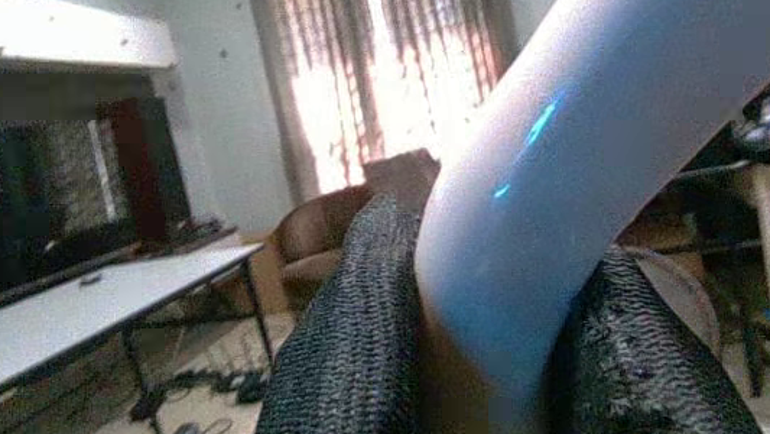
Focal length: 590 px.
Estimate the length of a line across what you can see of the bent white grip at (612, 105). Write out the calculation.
Physical span ~ 2.2 cm
Edge pixels: (532, 39), (683, 163)
Apparent span = sqrt((683 - 532)**2 + (163 - 39)**2) = 195 px
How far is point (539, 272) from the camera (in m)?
0.07
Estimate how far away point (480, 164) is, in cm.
6.7
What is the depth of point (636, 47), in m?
0.06
